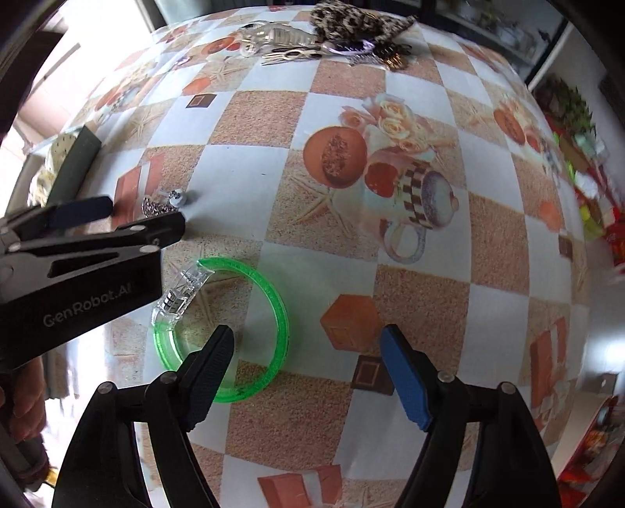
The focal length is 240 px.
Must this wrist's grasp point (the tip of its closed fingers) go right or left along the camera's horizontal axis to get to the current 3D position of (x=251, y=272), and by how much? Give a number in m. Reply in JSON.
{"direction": "left", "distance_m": 0.028}

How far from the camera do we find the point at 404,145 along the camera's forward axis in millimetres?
146

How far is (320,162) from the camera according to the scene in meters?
0.143

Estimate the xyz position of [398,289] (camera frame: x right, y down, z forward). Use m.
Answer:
(0.051, 0.012, 0.126)

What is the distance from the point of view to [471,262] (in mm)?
127

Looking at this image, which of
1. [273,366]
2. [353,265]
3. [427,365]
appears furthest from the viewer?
[353,265]

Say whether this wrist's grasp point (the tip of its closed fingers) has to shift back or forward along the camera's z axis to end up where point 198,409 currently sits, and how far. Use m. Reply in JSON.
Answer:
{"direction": "back", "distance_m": 0.063}

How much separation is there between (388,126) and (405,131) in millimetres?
14

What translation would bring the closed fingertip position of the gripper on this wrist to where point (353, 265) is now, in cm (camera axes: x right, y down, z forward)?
(2.4, -3.7, 0.0)

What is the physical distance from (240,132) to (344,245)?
0.368 ft

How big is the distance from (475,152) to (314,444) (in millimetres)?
239

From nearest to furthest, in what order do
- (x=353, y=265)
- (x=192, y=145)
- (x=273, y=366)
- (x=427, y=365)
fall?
(x=427, y=365)
(x=273, y=366)
(x=353, y=265)
(x=192, y=145)

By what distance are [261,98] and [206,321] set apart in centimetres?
17.2

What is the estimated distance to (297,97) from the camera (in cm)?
15.8

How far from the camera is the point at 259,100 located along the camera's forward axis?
15.9cm

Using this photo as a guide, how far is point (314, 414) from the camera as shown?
114 millimetres

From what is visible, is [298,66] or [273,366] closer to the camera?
[273,366]

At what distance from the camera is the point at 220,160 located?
147 mm

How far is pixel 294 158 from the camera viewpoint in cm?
14.4

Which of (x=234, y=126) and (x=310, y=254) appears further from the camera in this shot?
(x=234, y=126)

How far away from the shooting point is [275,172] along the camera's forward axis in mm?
143

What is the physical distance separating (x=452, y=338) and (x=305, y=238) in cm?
10.6

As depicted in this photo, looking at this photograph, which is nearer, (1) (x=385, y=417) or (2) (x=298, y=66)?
(1) (x=385, y=417)

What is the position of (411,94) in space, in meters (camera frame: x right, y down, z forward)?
(0.094, -0.153, 0.158)

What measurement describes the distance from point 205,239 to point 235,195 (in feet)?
0.108

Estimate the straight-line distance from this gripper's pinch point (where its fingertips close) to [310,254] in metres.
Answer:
0.043

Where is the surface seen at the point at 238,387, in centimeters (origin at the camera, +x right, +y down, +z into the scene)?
(-3.8, 6.7, 11.7)
